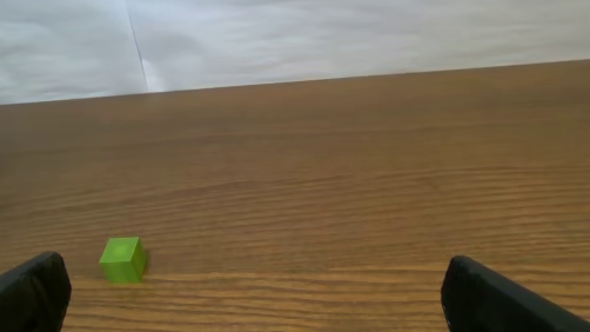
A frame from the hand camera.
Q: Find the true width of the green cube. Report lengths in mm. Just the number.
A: 36
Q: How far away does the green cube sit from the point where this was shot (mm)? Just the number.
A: 304
